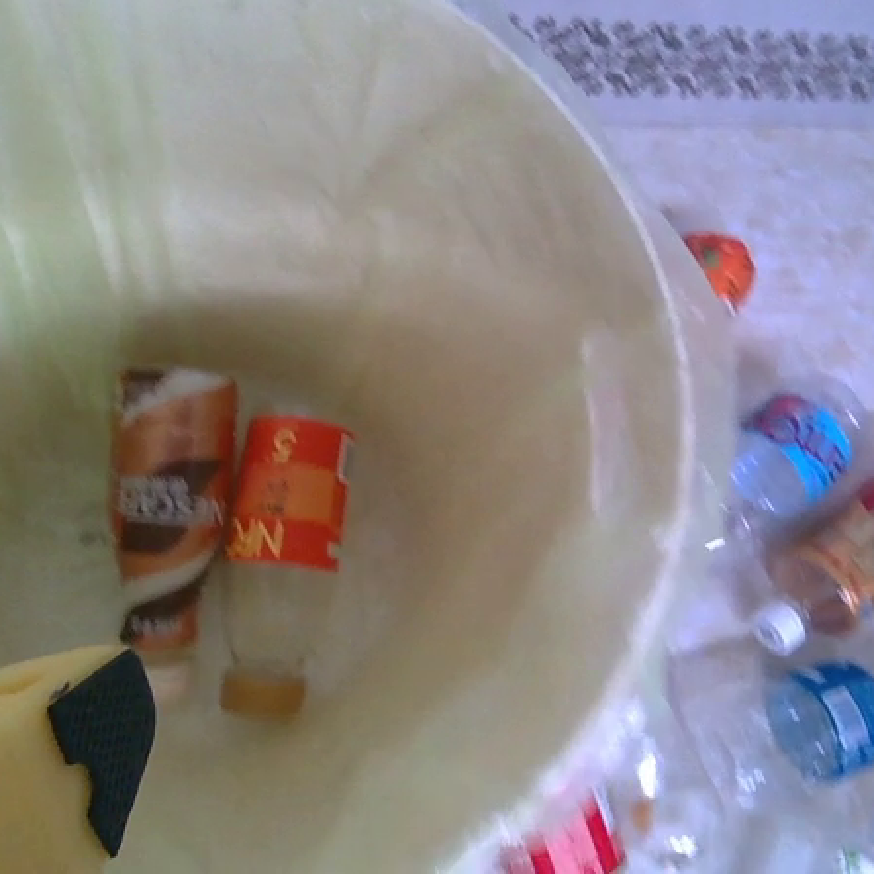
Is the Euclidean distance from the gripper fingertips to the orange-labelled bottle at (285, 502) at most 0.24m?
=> no
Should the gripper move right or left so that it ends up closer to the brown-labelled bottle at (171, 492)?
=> left
